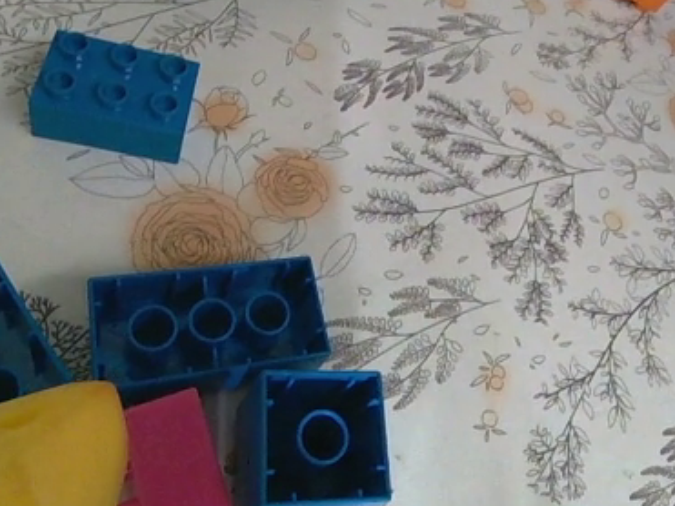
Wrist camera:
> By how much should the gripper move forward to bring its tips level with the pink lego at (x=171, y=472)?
around 4.7 centimetres
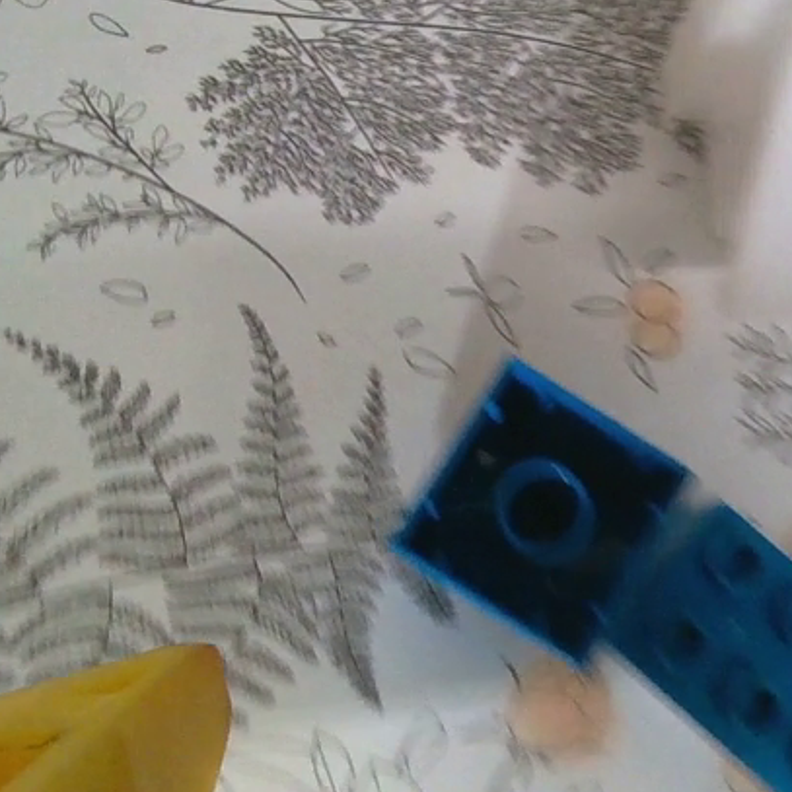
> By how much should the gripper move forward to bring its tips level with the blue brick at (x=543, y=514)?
around 2.1 centimetres
